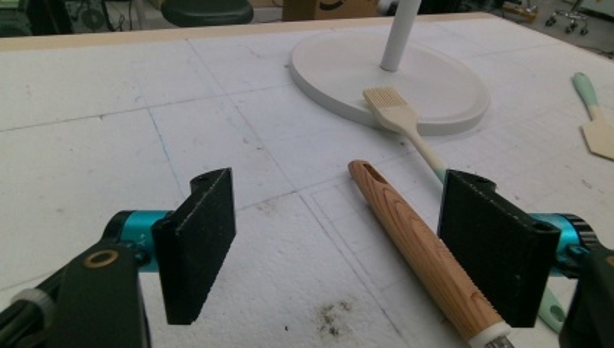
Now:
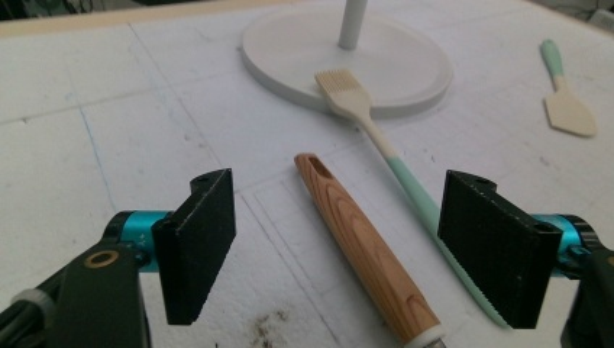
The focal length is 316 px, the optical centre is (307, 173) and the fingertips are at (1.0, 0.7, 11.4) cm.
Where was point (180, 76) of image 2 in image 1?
[235, 86]
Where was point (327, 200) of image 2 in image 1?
[385, 203]
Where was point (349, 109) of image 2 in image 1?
[397, 123]
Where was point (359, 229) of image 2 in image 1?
[419, 230]
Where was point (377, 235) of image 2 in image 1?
[434, 236]
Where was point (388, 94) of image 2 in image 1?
[432, 113]
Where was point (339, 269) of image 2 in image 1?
[397, 268]
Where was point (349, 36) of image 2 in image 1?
[391, 59]
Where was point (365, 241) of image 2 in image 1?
[425, 240]
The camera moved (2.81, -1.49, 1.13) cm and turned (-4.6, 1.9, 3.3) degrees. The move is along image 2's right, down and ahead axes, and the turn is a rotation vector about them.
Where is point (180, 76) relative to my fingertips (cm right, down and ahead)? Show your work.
In image 1: (235, 86)
Lens distortion: small
Without the rotation = (235, 86) rotated by (4.6, -1.9, -3.3) degrees = (216, 62)
Parallax in x = 216 - 180 = 36 px
Pixels from centre = 216 - 307 = -91 px
Depth = (focal length · move right - pixels from centre · move ahead) / parallax = (316 · 2.81 - (-91) · 1.13) / 36 = (887.96 - (-102.83)) / 36 = 990.79 / 36 = 27.5 cm
Right of the camera ≈ -11.1 cm
Down from the camera ≈ -8.6 cm
Offset = (right, down, depth) - fingertips = (-11.1, -8.6, 27.5) - (1.0, 0.7, 11.4) = (-12.1, -9.3, 16.1) cm
Between the fingers? no
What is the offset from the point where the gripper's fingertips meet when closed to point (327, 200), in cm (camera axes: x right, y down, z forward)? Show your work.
In image 1: (385, 203)
Lens distortion: small
Without the rotation = (385, 203) rotated by (4.6, -1.9, -3.3) degrees = (375, 173)
Parallax in x = 375 - 327 = 48 px
Pixels from centre = 375 - 307 = 68 px
Depth = (focal length · move right - pixels from centre · move ahead) / parallax = (316 · 2.81 - 68 · 1.13) / 48 = (887.96 - 76.84) / 48 = 811.12 / 48 = 16.9 cm
Right of the camera = (x - centre x) · depth / focal length = (327 - 307) · 16.9 / 316 = 1.1 cm
Down from the camera = (y - centre y) · depth / focal length = (200 - 173) · 16.9 / 316 = 1.4 cm
Offset = (right, down, depth) - fingertips = (1.1, 1.4, 16.9) - (1.0, 0.7, 11.4) = (0.1, 0.7, 5.5) cm
Between the fingers? no
